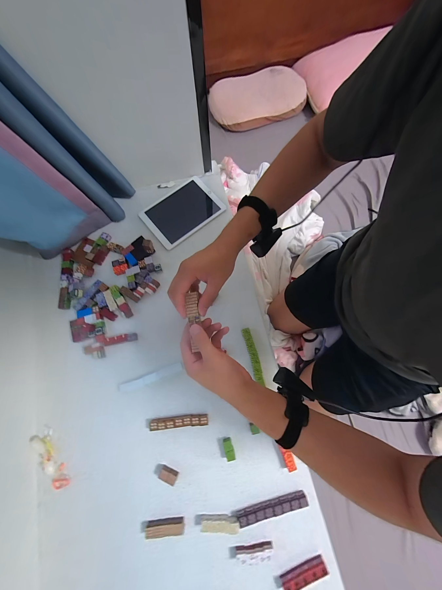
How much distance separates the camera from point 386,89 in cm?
21.8

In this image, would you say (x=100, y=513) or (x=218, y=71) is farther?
(x=218, y=71)

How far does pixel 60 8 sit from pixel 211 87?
1.311 meters

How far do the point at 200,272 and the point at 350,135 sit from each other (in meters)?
0.281

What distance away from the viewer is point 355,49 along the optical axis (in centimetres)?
111.2

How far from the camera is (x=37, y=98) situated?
1.333 ft

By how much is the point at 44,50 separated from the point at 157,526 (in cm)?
94.0

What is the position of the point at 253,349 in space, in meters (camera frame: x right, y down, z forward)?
(0.087, 0.146, 0.551)

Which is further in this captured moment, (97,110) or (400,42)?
(97,110)

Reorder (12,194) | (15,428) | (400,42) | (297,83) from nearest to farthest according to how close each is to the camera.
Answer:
(400,42)
(12,194)
(15,428)
(297,83)

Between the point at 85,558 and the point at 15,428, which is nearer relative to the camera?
the point at 85,558

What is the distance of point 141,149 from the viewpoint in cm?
57.8

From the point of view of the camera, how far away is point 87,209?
57.7 centimetres

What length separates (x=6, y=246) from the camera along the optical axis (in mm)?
571

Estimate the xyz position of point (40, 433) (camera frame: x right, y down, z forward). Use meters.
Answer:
(-0.453, 0.346, 0.517)

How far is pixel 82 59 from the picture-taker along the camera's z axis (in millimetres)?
344

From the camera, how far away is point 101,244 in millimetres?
640

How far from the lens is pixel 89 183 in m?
0.537

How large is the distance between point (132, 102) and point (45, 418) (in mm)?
770

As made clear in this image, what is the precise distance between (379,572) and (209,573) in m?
0.673

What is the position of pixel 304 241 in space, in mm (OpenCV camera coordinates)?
(368, -233, 904)

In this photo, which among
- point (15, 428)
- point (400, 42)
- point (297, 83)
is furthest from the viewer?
point (297, 83)

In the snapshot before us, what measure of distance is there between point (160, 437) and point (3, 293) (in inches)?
24.43
